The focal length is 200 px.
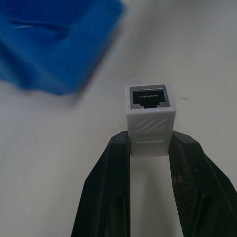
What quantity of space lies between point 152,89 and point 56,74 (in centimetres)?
8.7

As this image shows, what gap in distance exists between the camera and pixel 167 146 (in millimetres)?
92

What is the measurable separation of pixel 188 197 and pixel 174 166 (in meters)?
0.019

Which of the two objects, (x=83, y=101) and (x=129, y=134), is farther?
(x=83, y=101)

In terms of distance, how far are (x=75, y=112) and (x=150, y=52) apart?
0.101m

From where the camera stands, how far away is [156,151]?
3.72 inches

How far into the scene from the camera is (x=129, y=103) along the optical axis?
0.266 ft

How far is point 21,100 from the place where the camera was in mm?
181

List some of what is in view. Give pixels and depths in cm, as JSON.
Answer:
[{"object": "white coupler", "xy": [150, 121], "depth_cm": 8.1}]

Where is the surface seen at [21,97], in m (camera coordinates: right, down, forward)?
(-0.088, -0.019, 0.183)

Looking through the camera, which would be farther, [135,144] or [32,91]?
[32,91]

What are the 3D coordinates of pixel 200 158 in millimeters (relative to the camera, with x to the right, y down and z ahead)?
(29, 14, 67)

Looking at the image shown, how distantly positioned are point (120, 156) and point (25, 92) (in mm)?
149

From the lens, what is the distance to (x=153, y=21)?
9.01 inches

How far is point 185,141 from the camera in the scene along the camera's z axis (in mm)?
79

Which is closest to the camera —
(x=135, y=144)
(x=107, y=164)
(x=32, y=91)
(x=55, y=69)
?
(x=107, y=164)

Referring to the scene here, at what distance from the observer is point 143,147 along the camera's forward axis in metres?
0.093

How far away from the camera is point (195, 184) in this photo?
60 mm
